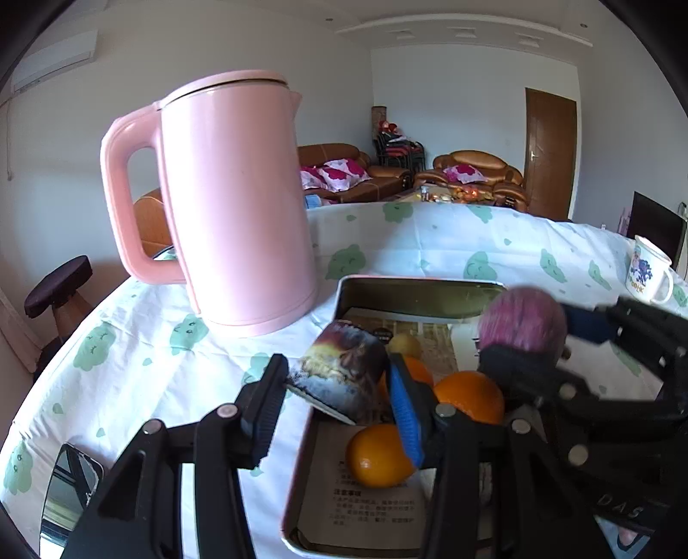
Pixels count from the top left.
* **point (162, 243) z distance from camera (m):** 1.094
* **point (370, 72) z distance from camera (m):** 3.333
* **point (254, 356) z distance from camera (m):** 0.214
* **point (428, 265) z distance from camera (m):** 0.321
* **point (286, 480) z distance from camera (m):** 0.125
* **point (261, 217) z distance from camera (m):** 0.201
